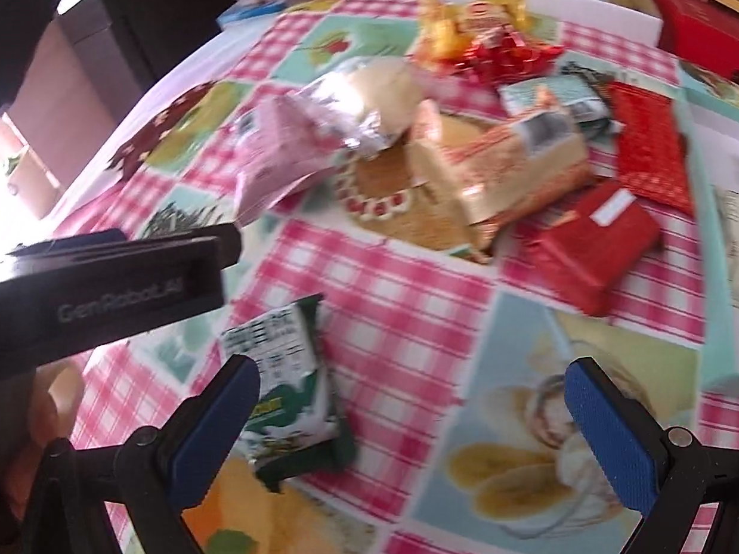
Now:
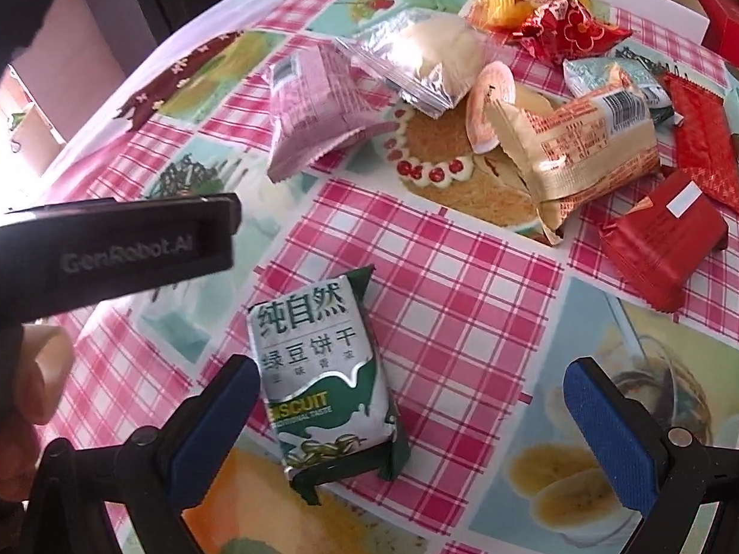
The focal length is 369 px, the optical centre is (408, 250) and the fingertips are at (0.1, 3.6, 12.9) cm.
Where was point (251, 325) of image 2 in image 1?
[223, 347]
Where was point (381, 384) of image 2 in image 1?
[324, 390]
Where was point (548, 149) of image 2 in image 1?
[464, 179]
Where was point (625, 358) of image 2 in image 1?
[556, 361]
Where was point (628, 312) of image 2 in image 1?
[561, 319]
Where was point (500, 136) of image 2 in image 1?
[427, 171]
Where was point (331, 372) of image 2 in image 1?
[283, 381]
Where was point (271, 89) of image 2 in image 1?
[238, 141]
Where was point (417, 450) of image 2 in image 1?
[364, 449]
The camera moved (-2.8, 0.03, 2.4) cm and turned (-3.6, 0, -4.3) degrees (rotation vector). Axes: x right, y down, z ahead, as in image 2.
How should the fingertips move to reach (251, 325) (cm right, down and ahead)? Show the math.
In image 1: (223, 347)
Lens distortion: too large to triangulate
Estimated depth ≈ 12.3 cm
Right of the camera ≈ -5.7 cm
Down from the camera ≈ 2.7 cm
From the fingertips = (right, down, depth) − fingertips = (-5.7, 2.7, 12.3) − (0.1, 3.6, 12.9) = (-5.8, -0.9, -0.6) cm
Between the fingers? no
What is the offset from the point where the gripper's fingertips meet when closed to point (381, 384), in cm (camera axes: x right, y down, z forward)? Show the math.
In image 1: (324, 390)
Lens distortion: too large to triangulate
Estimated depth ≈ 11.2 cm
Right of the camera ≈ -0.9 cm
Down from the camera ≈ 4.3 cm
From the fingertips = (right, down, depth) − fingertips = (-0.9, 4.3, 11.2) − (0.1, 3.6, 12.9) = (-1.0, 0.7, -1.7) cm
Between the fingers? yes
